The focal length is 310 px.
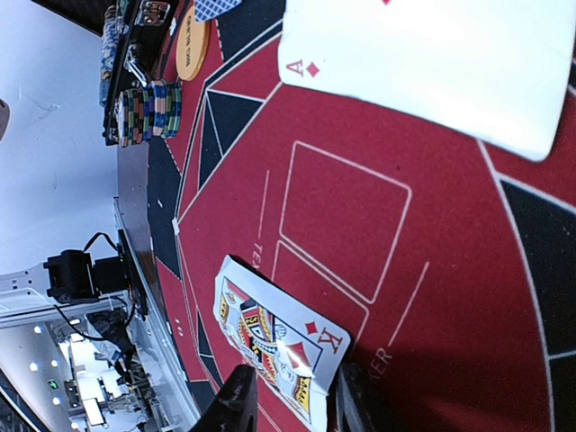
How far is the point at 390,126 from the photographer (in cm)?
7.0

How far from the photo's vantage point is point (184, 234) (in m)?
0.203

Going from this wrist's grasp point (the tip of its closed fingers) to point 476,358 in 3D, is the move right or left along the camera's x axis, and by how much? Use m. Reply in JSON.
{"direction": "right", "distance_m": 0.041}

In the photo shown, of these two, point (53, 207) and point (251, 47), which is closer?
point (251, 47)

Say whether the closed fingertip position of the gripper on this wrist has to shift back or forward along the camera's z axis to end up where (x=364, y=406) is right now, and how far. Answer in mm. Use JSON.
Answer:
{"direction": "back", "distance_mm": 28}

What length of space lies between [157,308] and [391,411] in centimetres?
37.2

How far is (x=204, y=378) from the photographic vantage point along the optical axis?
23.2 cm

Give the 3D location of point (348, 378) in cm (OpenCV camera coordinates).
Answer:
(1.6, 4.7, 7.8)

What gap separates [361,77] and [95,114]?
2.069 feet

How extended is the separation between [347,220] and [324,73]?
0.043 m

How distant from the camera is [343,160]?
8.4 cm

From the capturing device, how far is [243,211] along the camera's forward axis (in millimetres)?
132

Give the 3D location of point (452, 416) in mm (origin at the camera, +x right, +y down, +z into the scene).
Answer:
(43, 54, 62)

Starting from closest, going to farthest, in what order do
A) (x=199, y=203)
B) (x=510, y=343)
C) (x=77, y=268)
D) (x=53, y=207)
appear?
(x=510, y=343), (x=199, y=203), (x=77, y=268), (x=53, y=207)

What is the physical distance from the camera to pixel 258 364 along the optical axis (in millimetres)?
123

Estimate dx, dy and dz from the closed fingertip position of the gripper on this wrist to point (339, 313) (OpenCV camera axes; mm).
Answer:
(13, -23, 0)

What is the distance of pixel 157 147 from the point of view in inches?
9.35

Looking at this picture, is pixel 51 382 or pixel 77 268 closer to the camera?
pixel 77 268

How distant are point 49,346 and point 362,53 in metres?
4.636

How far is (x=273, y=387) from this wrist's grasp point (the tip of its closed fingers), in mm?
39

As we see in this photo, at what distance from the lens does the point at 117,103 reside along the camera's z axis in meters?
0.284

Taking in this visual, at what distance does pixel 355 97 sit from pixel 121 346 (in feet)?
3.183

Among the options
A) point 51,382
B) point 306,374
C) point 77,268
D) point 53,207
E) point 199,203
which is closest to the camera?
point 306,374

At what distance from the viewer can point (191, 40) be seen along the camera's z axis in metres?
0.153

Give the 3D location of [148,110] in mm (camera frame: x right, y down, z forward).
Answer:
(-92, -66, 174)

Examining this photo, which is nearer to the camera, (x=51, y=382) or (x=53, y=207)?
(x=53, y=207)
